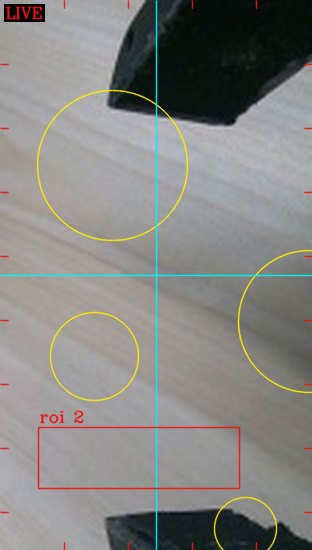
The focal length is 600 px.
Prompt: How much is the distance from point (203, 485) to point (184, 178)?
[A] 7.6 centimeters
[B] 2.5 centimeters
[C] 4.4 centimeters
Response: A

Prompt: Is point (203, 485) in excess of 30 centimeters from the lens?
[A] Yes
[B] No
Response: B

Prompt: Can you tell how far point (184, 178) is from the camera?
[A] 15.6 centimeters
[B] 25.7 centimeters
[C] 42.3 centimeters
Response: A

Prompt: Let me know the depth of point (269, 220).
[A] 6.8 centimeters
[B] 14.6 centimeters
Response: B

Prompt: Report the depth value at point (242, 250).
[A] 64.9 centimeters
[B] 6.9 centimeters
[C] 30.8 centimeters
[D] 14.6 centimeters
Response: D

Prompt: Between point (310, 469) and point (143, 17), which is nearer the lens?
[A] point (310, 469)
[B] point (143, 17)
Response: B

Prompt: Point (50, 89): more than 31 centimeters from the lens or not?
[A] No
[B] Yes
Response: A

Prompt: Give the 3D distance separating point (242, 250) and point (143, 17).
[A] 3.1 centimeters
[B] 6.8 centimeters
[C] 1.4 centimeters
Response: B

